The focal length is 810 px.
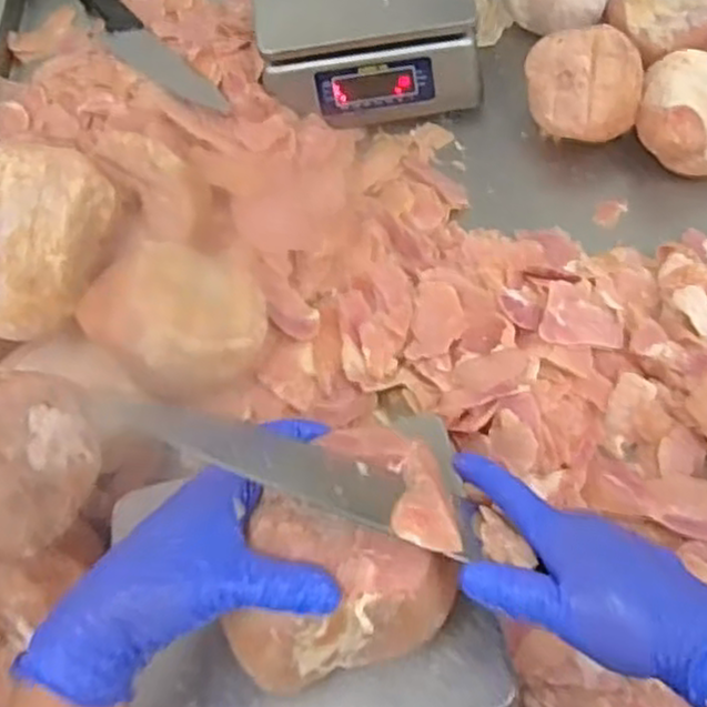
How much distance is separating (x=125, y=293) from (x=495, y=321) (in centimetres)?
28.6

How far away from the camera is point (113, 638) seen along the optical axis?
1.421 feet

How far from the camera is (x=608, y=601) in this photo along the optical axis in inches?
16.86

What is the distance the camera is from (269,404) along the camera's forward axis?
716 mm

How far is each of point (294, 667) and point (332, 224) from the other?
0.41 metres

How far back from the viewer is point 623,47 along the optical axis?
77.5 cm

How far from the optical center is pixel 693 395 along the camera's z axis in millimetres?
654

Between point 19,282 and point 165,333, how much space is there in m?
0.11

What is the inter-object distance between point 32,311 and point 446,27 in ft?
1.54

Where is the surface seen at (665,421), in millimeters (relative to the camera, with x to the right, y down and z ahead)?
(256, 51, 657)

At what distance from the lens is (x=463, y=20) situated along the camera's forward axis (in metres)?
0.79

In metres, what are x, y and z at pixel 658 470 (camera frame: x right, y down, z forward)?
(0.242, 0.087, 0.642)

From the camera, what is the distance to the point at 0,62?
3.037ft

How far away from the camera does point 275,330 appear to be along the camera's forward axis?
739mm

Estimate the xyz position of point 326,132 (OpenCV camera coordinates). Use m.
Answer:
(-0.025, -0.231, 0.819)

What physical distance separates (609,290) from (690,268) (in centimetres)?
7.5

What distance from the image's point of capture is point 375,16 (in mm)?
798
